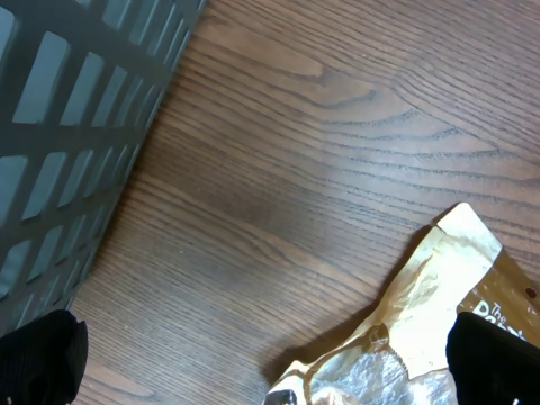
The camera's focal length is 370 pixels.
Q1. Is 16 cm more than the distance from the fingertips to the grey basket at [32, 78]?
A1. Yes

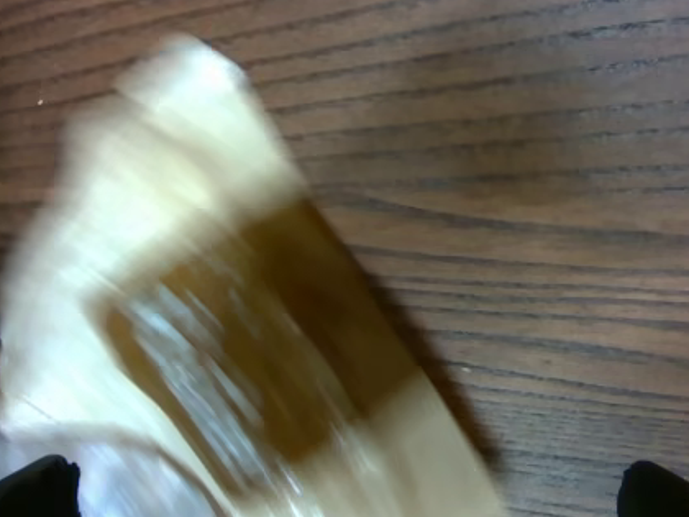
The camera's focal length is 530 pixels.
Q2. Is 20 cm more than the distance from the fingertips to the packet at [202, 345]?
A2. Yes

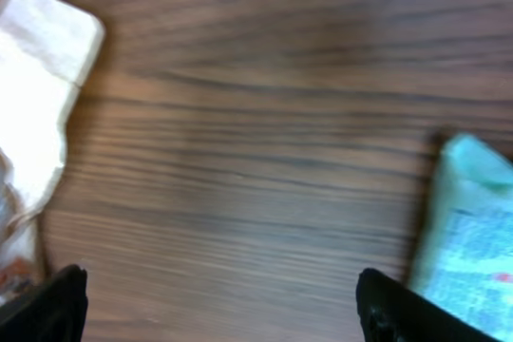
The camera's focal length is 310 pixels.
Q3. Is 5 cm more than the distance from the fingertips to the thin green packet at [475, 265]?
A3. No

